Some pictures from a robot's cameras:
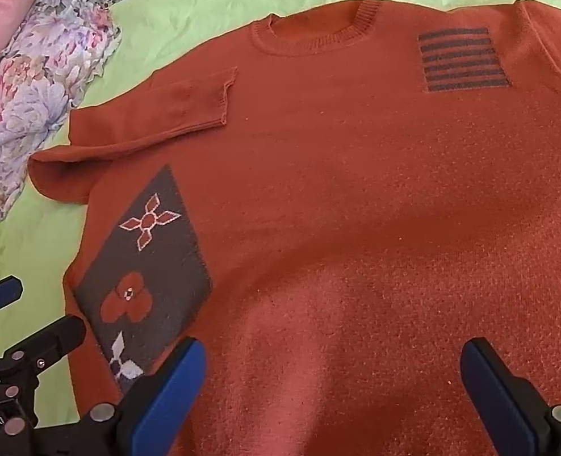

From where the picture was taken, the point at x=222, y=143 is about 11.0 inches away.
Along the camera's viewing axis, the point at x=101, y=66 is 21.9 inches out.
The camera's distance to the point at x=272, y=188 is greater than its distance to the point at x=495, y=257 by 3.0 inches.
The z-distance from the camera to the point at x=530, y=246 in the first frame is 6.1 inches.
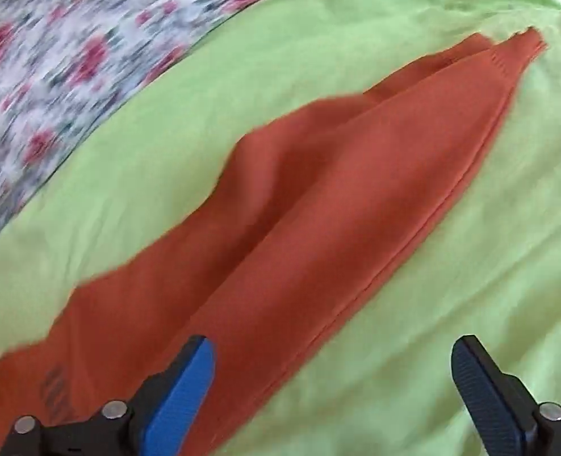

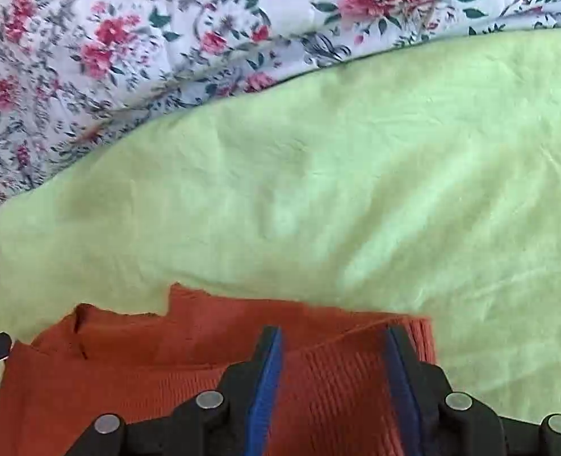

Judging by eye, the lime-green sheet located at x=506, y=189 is 5.7 inches from the camera.
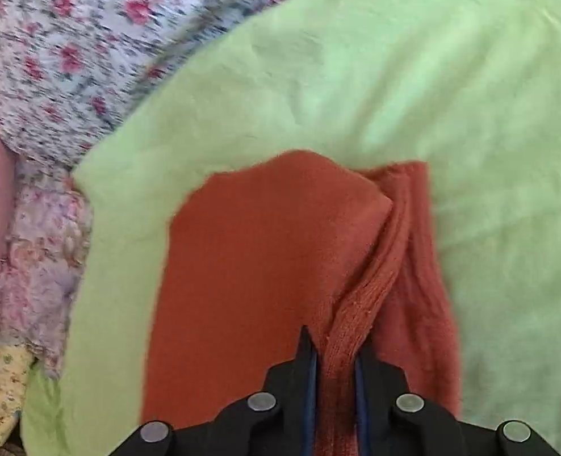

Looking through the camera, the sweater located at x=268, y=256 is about 6.5 inches away.
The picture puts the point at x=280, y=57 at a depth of 8.9 inches.
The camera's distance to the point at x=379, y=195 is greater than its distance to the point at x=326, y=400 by 1.4 inches.
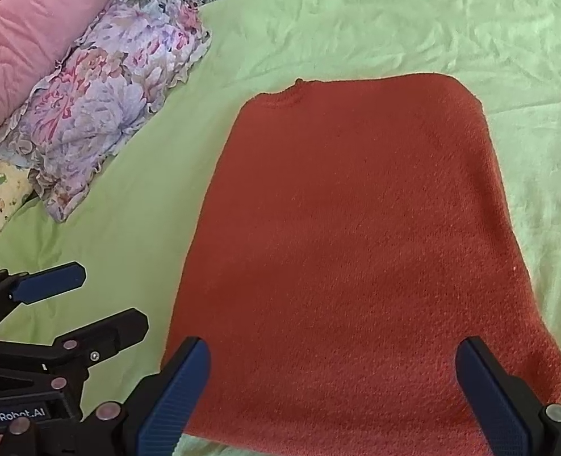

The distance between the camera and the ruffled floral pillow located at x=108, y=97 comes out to 20.7 inches.
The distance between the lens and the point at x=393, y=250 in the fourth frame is 4.7 inches.
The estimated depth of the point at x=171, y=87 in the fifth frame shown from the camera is 22.7 inches.
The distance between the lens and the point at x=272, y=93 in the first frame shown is 11.5 inches.
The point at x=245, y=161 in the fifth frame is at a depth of 11.4 inches.
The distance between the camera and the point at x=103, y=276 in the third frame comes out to 11.6 inches.
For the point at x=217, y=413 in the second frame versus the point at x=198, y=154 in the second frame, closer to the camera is the point at x=217, y=413 in the second frame.
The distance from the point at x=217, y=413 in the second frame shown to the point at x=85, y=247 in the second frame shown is 9.7 inches.
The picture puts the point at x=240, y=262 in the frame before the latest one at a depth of 7.3 inches.
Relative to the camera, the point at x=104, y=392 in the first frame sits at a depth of 8.5 inches.
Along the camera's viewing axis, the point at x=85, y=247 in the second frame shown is 13.3 inches out.
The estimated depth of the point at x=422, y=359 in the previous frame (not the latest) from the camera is 4.2 inches.
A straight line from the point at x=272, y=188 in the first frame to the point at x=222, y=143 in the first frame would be 2.9 inches long.
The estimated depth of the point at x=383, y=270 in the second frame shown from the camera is 7.4 inches.
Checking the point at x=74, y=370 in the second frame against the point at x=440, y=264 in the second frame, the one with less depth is the point at x=440, y=264 in the second frame.
